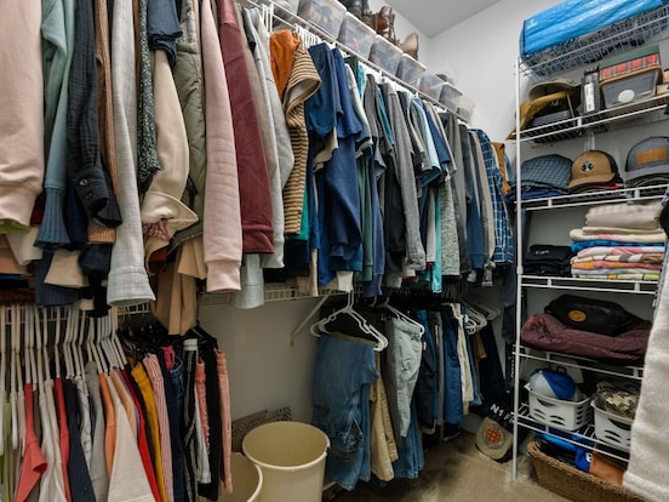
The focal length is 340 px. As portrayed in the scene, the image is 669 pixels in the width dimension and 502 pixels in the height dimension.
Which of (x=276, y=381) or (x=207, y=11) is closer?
(x=207, y=11)

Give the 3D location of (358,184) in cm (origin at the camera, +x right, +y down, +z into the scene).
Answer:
(7, -22, 113)

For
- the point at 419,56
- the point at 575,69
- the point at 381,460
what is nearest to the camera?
the point at 381,460

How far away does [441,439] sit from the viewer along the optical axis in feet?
6.97

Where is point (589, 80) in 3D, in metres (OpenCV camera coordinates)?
(1.26, -0.85, 1.78)

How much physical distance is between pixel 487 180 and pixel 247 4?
145 centimetres

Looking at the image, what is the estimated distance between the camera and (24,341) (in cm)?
77

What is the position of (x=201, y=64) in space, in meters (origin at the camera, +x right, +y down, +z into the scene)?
(-0.32, -0.44, 0.79)

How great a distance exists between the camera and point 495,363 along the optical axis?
2173 mm

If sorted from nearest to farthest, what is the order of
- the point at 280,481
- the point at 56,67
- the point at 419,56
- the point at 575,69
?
the point at 56,67
the point at 280,481
the point at 575,69
the point at 419,56

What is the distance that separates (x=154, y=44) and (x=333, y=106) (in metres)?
0.49

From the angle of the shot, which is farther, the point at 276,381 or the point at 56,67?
the point at 276,381

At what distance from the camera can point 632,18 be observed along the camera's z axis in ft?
5.58

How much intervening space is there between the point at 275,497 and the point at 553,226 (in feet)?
6.72

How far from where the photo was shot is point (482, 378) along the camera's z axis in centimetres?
217

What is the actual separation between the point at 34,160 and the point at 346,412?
51.3 inches

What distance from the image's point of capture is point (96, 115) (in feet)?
1.90

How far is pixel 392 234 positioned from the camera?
1282 mm

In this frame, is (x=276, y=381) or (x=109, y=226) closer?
(x=109, y=226)

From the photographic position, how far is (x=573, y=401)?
5.68ft

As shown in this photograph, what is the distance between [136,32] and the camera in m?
0.71

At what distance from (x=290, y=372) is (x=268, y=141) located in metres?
1.15

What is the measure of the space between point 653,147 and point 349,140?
150 cm
